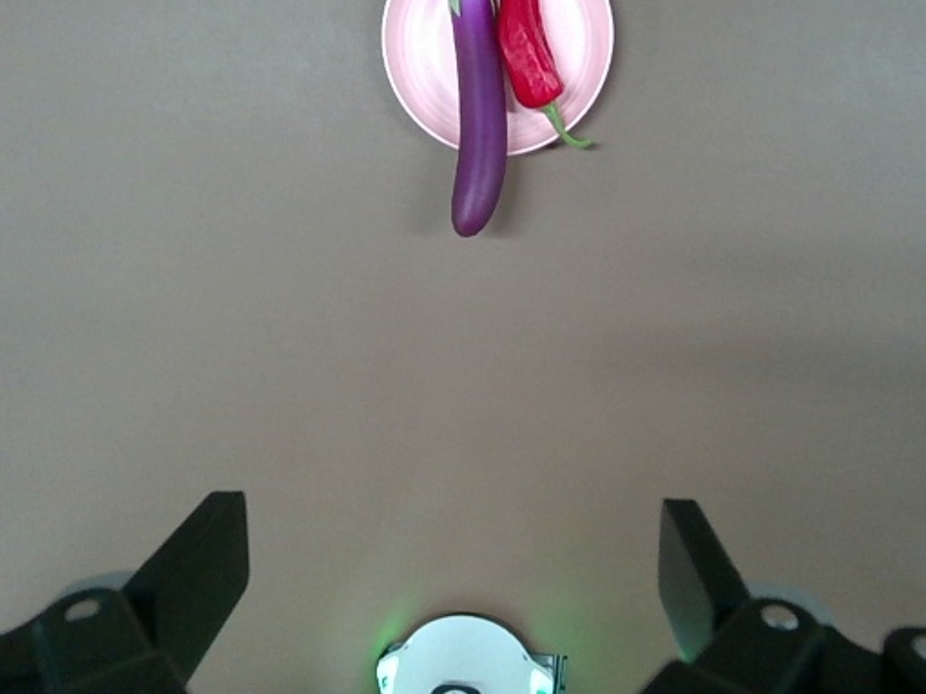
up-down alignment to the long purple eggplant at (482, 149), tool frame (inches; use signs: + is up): 5
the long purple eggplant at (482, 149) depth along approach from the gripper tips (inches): 17
